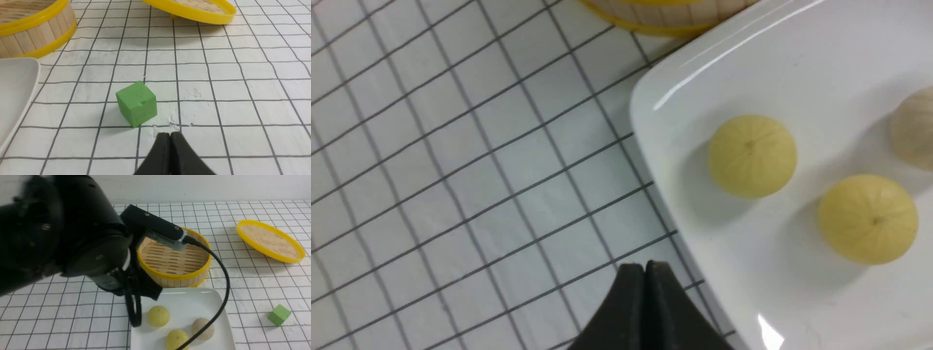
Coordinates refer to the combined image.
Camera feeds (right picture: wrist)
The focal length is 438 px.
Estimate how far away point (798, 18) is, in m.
0.308
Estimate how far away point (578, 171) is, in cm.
35.2
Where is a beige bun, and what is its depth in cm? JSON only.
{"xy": [915, 129], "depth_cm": 25.6}
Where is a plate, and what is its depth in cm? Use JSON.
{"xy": [699, 73], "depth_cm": 31.9}
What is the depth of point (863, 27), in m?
0.302
